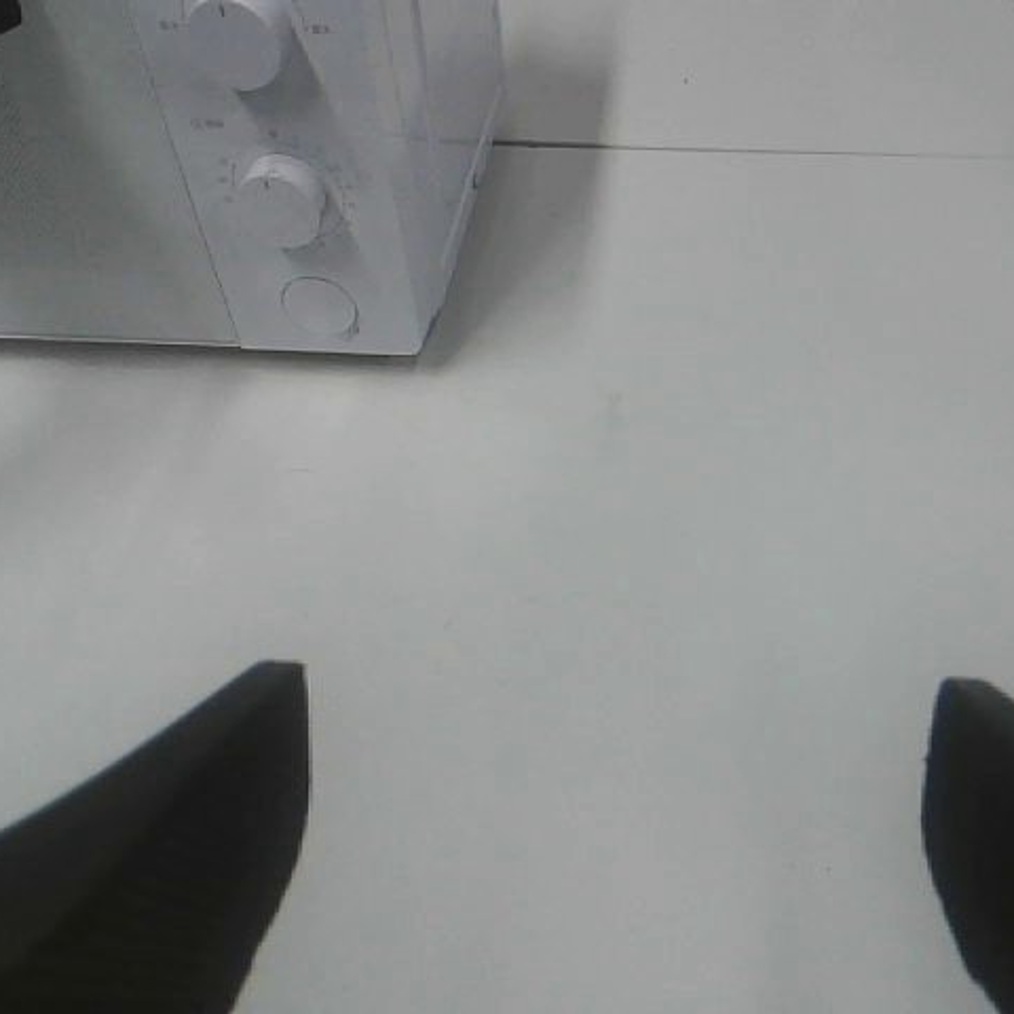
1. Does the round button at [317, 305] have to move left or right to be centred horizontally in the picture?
right
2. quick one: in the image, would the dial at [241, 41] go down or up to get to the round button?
down
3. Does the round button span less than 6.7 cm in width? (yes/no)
yes
